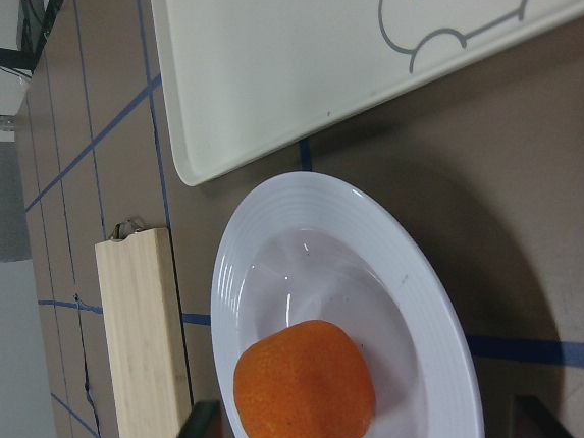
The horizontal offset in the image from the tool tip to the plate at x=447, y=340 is three centimetres to the right.
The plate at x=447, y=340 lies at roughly nineteen centimetres from the camera.
